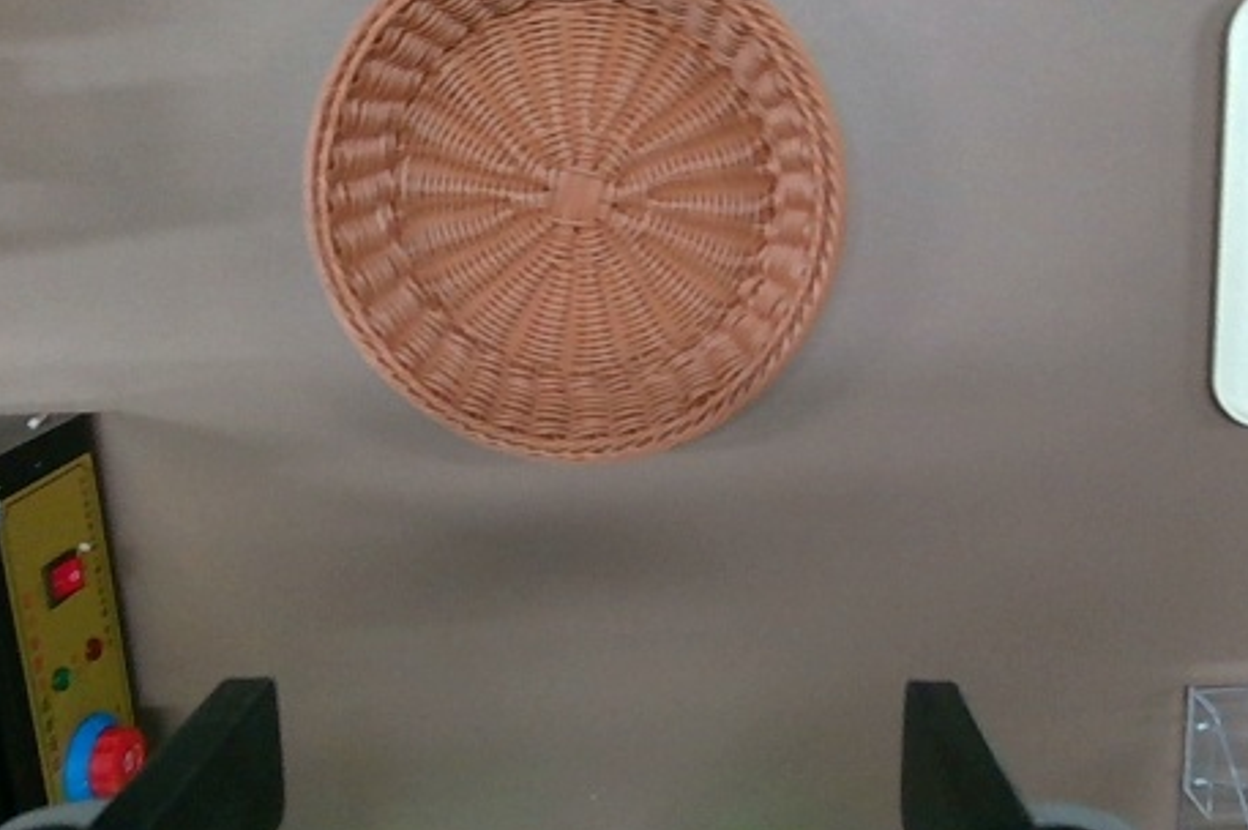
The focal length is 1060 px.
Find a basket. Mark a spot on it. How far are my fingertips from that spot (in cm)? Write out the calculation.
Where the fingertips would meet: at (600, 697), depth ≈ 16.3 cm
Basket: at (577, 146), depth ≈ 60.8 cm
Ahead = object depth − fingertip depth = 60.8 − 16.3 = 44.5 cm
Right of the fingertips ≈ -4.6 cm
Down from the fingertips ≈ -17.4 cm
Distance = √(ahead² + right² + down²) = √(44.5² + (-4.6)² + (-17.4)²) = 48.0 cm
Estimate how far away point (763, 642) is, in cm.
69.1
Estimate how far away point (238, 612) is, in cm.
68.6
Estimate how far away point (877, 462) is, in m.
0.664
